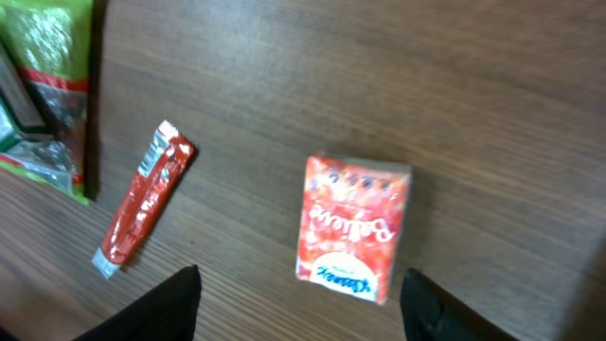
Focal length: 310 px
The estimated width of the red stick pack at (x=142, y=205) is 30 millimeters.
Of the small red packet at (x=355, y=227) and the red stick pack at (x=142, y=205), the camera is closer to the small red packet.
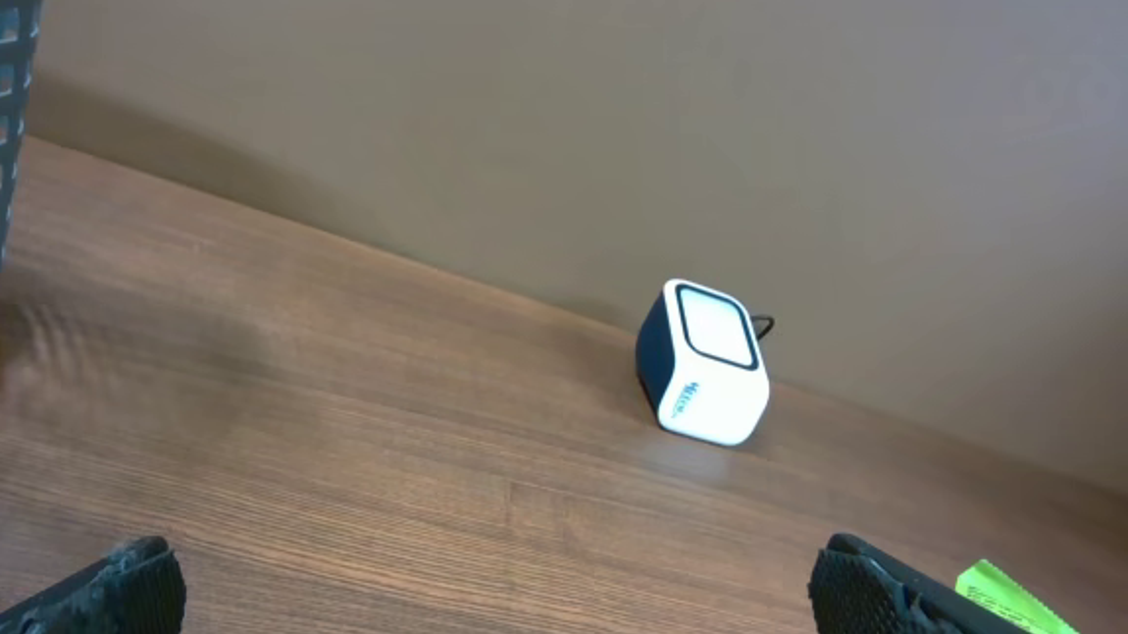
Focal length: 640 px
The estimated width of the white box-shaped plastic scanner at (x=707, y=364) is 114 millimeters.
